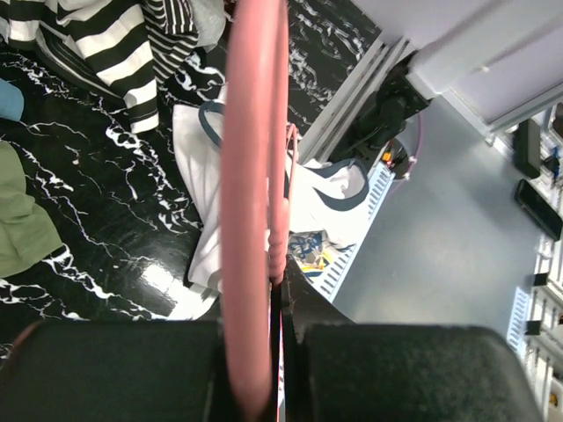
At what distance from the camera does the point at (131, 252) appear? No need to be exact. Spell it out.
sixteen inches
Please determine how far apart the point at (131, 252) and the point at (442, 240) are. No need to be exact. Spell it out.
twenty inches
Who is nearer to the camera, the point at (370, 236) or the point at (502, 277)?
the point at (370, 236)
What's the depth to the point at (442, 240)? No need to be exact. Spell it out.
twenty-four inches
Which is the more distant of the point at (182, 179) and the point at (22, 233)?
the point at (182, 179)
